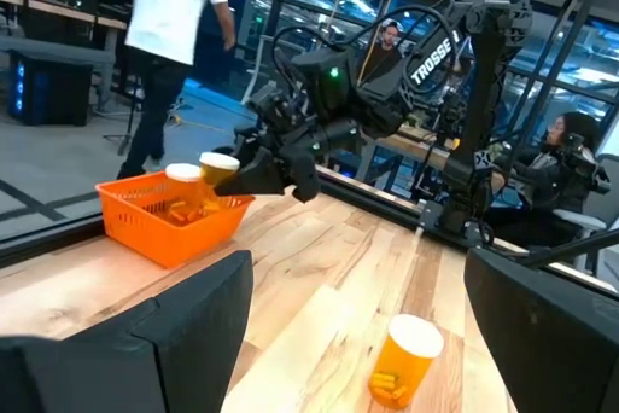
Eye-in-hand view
Hey, if I nudge the gripper 300mm forward, are the fingertips going to end up short of the white cap at (414, 332)?
A) No
B) Yes
Answer: A
For a robot that picked up the basket at (173, 243), which way would it carry it to reach the white cap at (414, 332), left or right in the frame?
A) left
B) right
Answer: B
In the image, to move the white cap at (414, 332) to the basket at (173, 243), is the direction down or up?
A) down
B) up
Answer: B
